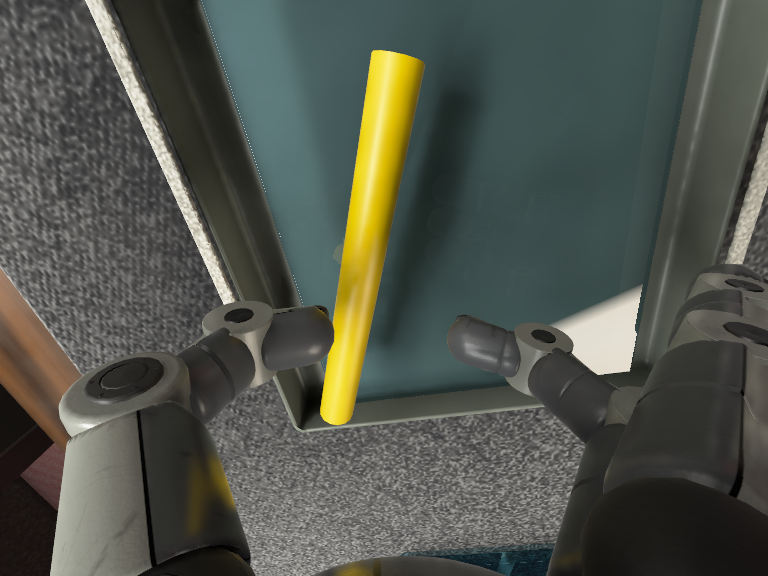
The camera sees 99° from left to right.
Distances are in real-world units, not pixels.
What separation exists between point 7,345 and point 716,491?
46.0cm

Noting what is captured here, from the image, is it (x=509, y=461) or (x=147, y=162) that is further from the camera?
(x=509, y=461)

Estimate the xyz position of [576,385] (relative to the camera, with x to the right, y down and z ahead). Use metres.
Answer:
(0.062, 0.032, 0.106)

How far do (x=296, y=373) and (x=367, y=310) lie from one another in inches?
4.79

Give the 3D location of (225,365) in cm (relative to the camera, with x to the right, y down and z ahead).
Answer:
(-5.2, 2.6, 10.8)

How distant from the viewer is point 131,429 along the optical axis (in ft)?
0.25

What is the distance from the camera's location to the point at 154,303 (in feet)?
0.81

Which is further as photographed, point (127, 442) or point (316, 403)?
point (316, 403)

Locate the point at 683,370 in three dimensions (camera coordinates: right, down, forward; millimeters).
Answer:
(59, 16, 65)

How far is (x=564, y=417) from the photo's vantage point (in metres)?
0.11

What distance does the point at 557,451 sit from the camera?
306mm

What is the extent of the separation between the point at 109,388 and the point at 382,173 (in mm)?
118

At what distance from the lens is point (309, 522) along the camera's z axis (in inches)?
14.53

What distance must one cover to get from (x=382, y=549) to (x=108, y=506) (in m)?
0.43

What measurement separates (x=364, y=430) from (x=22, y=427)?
731mm

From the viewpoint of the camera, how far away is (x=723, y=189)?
0.17 metres

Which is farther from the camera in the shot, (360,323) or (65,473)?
(360,323)

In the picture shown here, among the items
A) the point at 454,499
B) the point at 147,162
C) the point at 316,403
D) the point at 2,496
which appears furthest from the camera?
the point at 2,496

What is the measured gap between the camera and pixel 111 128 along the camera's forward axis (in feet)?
0.63

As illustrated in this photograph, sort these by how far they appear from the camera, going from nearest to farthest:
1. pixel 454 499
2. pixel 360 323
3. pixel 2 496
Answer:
pixel 360 323
pixel 454 499
pixel 2 496

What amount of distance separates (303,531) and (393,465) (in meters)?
0.16

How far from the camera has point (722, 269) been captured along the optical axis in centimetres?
11.7

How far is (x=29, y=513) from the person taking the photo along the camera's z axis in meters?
1.55
